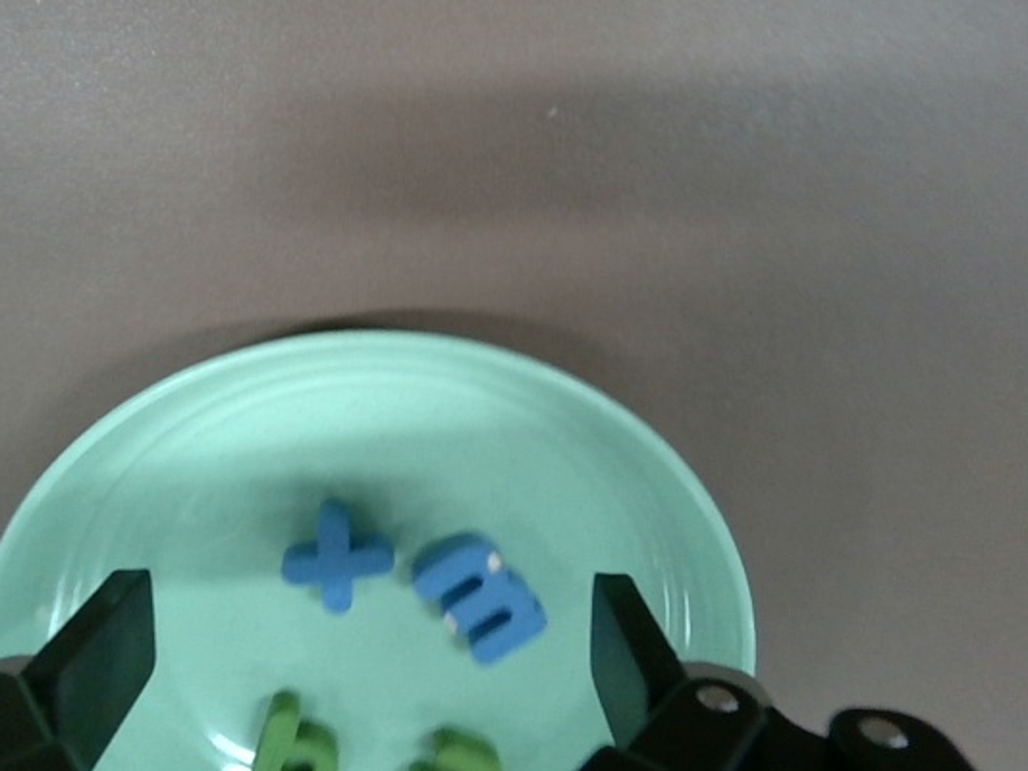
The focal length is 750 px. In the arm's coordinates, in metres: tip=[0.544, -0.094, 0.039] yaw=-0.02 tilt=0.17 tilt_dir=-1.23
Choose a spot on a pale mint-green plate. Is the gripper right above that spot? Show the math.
Pale mint-green plate: pixel (440, 438)
Going straight down, the gripper lands at: (371, 526)
Error right in the picture ≈ 0.019 m
Error up in the picture ≈ 0.024 m
Picture right, in the arm's axes = (cos(yaw), sin(yaw)) = (cos(-0.02), sin(-0.02)) = (1.000, -0.020)
Picture up, in the arm's axes = (-sin(yaw), cos(yaw)) = (0.020, 1.000)
Move = error right × picture right + error up × picture up = 0.019 × (1.000, -0.020) + 0.024 × (0.020, 1.000) = (0.019, 0.024) m
New position = tip + move = (0.544, -0.094) + (0.019, 0.024) = (0.563, -0.070) m
Distance to move = √(0.019² + 0.024²) = 0.031 m
Lined up (within 0.02 m)? 0.031 ≥ 0.02, so no
